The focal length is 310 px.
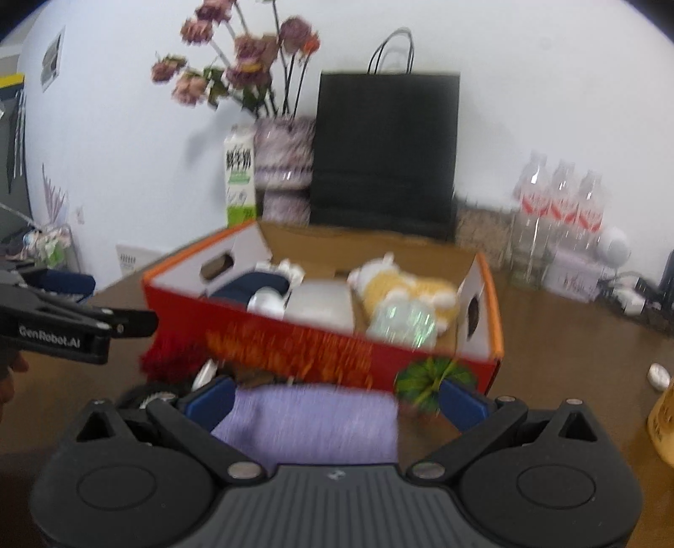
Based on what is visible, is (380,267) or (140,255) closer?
(380,267)

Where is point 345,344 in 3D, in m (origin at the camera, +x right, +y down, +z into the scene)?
(0.005, 0.028, 0.215)

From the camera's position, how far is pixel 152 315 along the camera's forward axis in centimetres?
18.3

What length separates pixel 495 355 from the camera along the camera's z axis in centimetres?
18.8

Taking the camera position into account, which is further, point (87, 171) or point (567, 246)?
point (87, 171)

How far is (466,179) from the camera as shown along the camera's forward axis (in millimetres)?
544

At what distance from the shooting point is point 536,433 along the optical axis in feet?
0.24

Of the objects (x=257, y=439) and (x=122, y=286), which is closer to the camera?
(x=257, y=439)

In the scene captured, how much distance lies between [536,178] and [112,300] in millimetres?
735

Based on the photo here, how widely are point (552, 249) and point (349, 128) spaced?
407 millimetres

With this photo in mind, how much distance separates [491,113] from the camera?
461mm

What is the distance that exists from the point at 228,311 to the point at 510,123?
1.908ft

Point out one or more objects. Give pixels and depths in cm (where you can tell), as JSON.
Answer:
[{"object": "yellow pack", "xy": [664, 422]}, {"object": "folded purple cloth", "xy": [312, 417], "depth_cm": 19.4}]

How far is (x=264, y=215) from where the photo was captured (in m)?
0.63

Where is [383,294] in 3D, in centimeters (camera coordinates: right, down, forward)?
(4.4, -0.9, 30.0)

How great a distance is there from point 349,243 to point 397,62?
0.41 m

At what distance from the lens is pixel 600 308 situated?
0.40 m

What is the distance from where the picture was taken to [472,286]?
0.34 m
